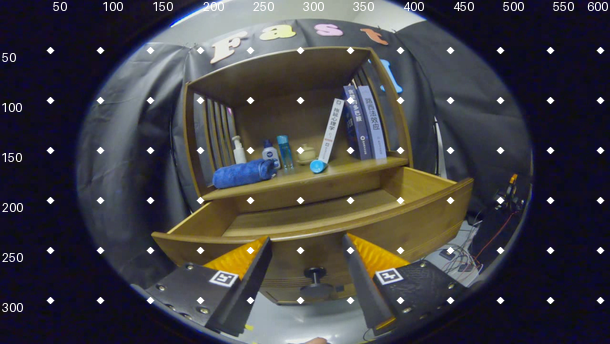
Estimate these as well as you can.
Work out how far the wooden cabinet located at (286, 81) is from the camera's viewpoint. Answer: Somewhere near 47.1 centimeters.
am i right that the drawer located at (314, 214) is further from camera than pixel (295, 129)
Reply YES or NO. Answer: NO
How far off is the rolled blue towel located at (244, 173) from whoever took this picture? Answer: It's roughly 38.4 centimeters from the lens.
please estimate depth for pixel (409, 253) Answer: Close to 15.6 centimeters.
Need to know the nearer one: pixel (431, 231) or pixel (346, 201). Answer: pixel (431, 231)
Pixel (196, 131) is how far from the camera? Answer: 64.5 centimeters from the camera.
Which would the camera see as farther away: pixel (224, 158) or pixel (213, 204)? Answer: That's pixel (224, 158).
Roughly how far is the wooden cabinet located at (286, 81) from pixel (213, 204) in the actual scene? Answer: Close to 52.9 centimeters.
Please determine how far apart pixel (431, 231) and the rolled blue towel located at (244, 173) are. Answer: 41.9 centimeters or so.
